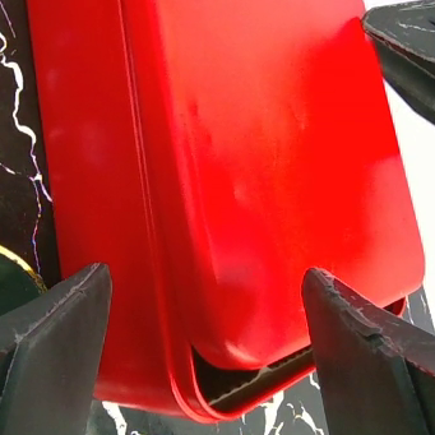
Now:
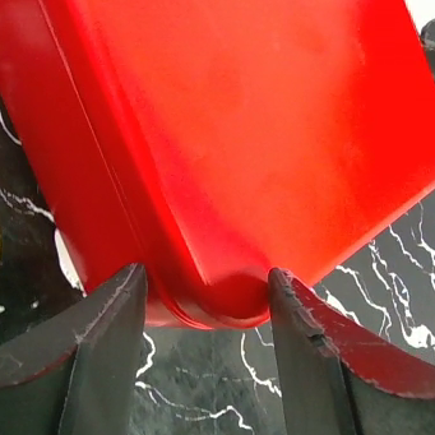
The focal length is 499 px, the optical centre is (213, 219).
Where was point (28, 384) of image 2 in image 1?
on the gripper
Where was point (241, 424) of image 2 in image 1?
out of view
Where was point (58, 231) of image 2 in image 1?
hidden
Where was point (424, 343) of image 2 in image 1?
out of view
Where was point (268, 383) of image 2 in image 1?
out of view
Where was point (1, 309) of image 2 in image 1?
hidden
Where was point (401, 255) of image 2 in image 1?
hidden
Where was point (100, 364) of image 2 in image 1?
on the gripper
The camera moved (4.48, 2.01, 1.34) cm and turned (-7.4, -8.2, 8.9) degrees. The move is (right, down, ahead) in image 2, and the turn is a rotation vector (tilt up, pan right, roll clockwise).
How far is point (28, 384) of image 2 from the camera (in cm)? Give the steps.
Match in image 1: it moves with the camera, so can't triangulate
Estimated depth ≈ 6.1 cm
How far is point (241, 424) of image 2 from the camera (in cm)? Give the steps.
Match in image 1: out of view, so can't triangulate
Estimated depth ≈ 23.2 cm
